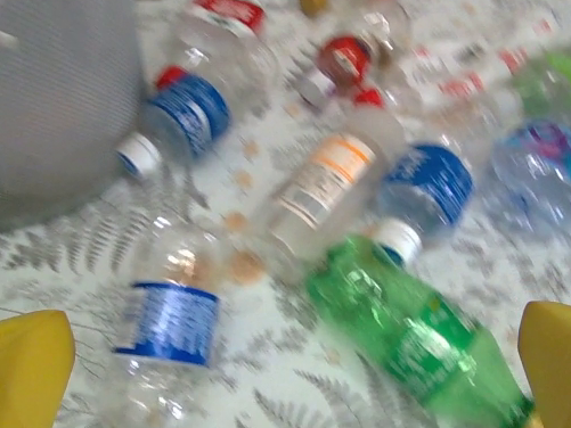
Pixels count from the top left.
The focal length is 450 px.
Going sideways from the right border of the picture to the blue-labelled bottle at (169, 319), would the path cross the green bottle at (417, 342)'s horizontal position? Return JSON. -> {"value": "yes"}
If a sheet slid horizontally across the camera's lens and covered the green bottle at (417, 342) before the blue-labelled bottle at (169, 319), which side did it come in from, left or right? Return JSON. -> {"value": "right"}
